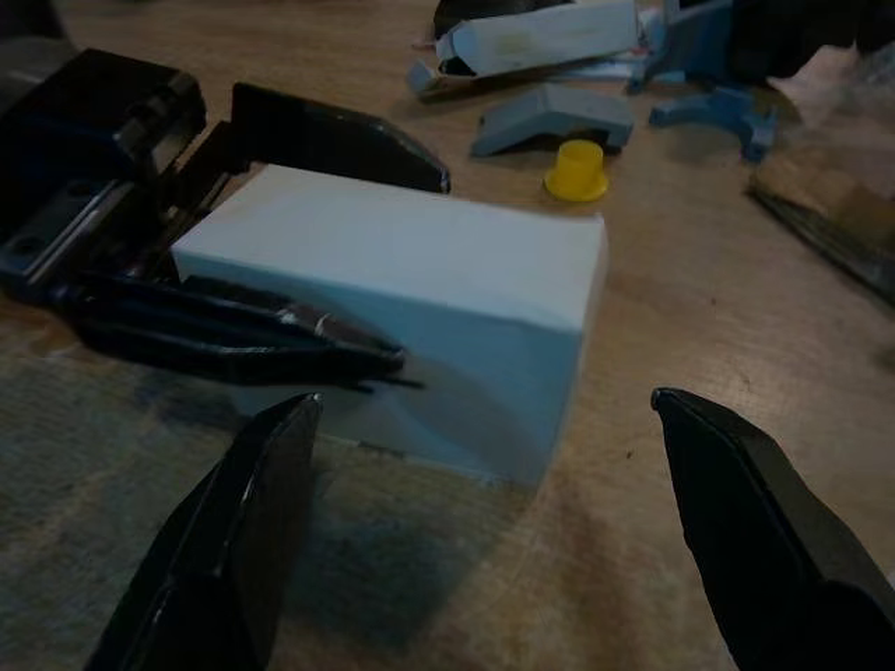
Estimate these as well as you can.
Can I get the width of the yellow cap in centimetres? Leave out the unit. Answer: 2.6
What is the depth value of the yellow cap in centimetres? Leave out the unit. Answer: 25.1
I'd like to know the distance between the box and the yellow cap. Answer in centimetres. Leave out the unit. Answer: 15.5
